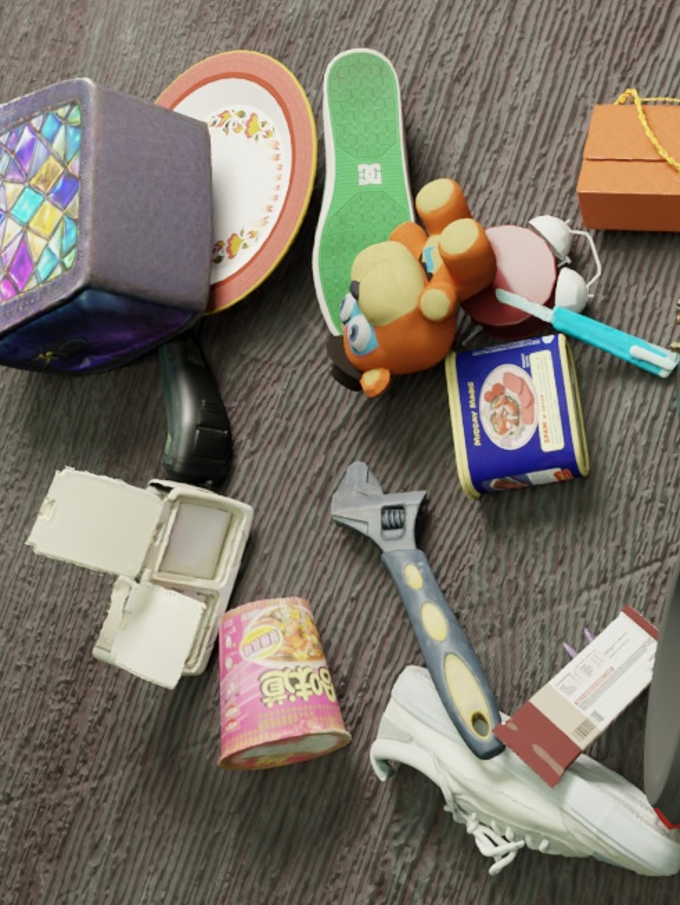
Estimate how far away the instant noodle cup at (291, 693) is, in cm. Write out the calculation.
Opposite edges: (286, 597), (286, 765)
Actual span parallel to the image plane ~ 12.6 cm
Span in pixels = 765 - 597 = 168 px
Focal length ~ 1270 px
Depth = focal length * actual span / span in pixels = 1270 * 12.6 / 168 = 95.2 cm
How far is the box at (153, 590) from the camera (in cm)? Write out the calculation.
Opposite edges: (26, 540), (227, 608)
Actual span parallel to the image plane ~ 15.3 cm
Span in pixels = sqrt((227 - 26)**2 + (608 - 540)**2) = 212 px
Depth = focal length * actual span / span in pixels = 1270 * 15.3 / 212 = 91.7 cm
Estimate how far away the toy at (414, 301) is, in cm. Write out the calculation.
Opposite edges: (339, 366), (481, 224)
Actual span parallel to the image plane ~ 15.2 cm
Span in pixels = sqrt((481 - 339)**2 + (366 - 224)**2) = 201 px
Depth = focal length * actual span / span in pixels = 1270 * 15.2 / 201 = 96.0 cm
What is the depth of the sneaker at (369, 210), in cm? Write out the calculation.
Opposite edges: (357, 48), (340, 334)
Actual span parallel to the image plane ~ 23.5 cm
Span in pixels = sqrt((357 - 340)**2 + (334 - 48)**2) = 287 px
Depth = focal length * actual span / span in pixels = 1270 * 23.5 / 287 = 104.0 cm
